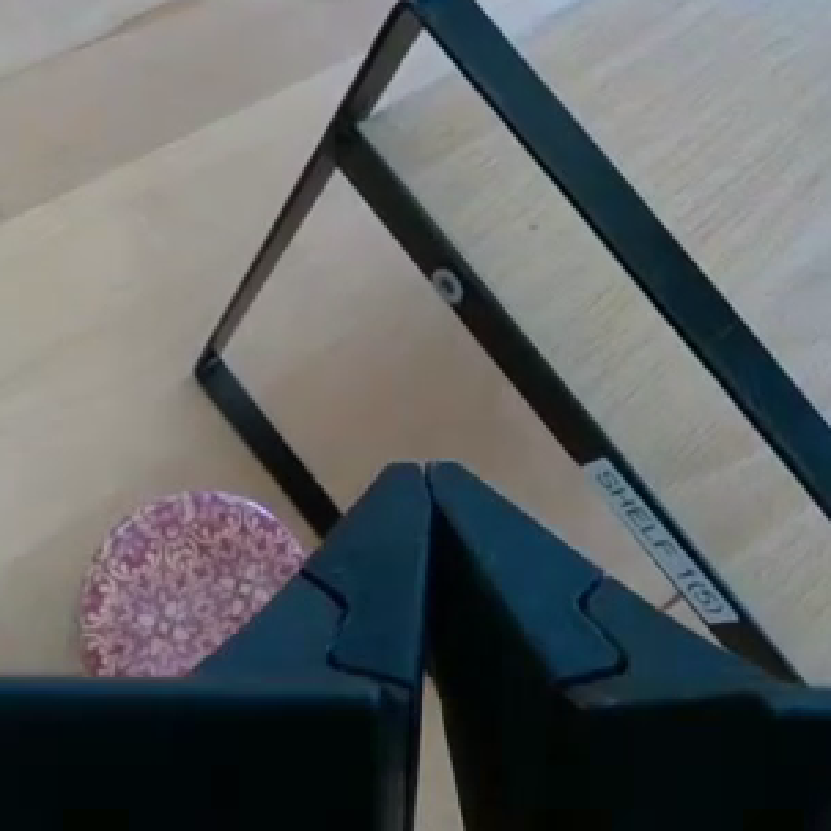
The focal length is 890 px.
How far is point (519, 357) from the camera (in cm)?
16.1
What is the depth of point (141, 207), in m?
0.307
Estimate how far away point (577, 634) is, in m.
0.064
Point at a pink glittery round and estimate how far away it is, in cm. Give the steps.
Location: (201, 555)
Edge pixels: (83, 663), (258, 504)
Apparent size = sqrt((258 - 83)^2 + (663 - 504)^2) = 236 px
Actual size: about 5.8 cm
Distance from the camera = focal length * actual size / apparent size = 890 * 5.8 / 236 = 21.9 cm
